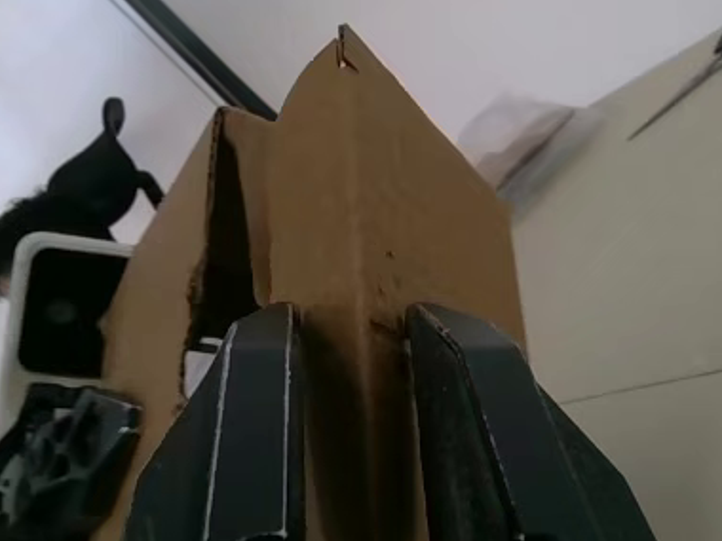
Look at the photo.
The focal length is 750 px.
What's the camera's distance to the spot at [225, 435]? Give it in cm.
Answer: ~6.6cm
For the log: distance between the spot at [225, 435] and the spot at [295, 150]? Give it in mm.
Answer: ~63mm
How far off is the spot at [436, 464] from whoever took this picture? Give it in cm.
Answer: ~7.9cm
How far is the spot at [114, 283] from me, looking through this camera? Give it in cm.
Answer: ~23.5cm
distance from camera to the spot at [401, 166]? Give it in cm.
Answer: ~11.8cm
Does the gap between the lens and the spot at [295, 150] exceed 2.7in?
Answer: yes
